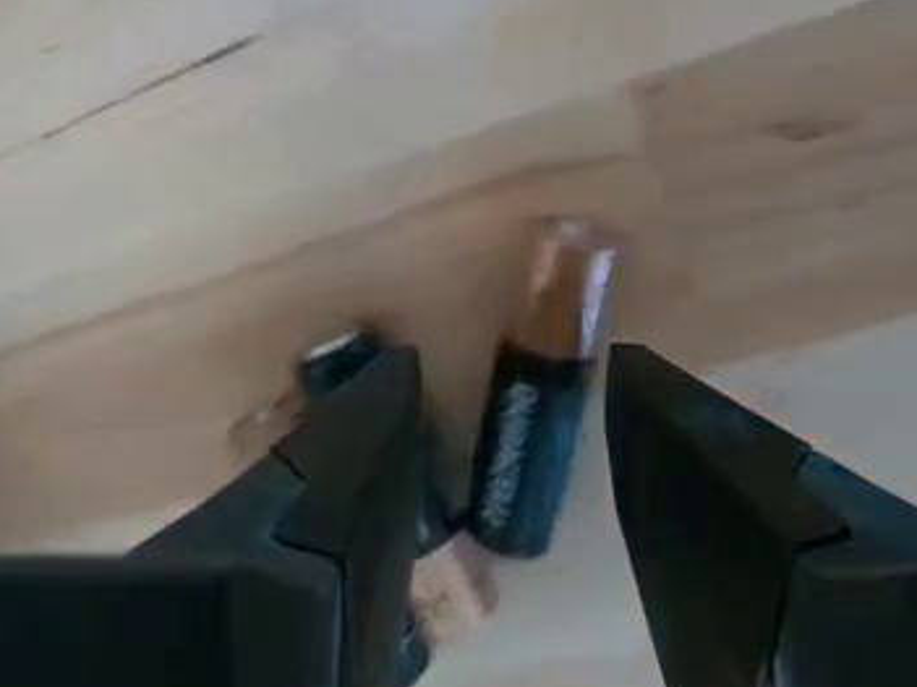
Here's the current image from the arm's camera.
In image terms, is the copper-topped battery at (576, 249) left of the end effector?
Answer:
No
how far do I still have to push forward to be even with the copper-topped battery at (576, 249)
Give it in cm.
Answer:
1.5 centimeters
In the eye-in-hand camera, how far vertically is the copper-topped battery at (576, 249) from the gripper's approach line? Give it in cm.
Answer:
1.4 centimeters up
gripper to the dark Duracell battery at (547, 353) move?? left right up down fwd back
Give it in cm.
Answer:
0.6 centimeters right, then 0.1 centimeters up, then 0.8 centimeters forward
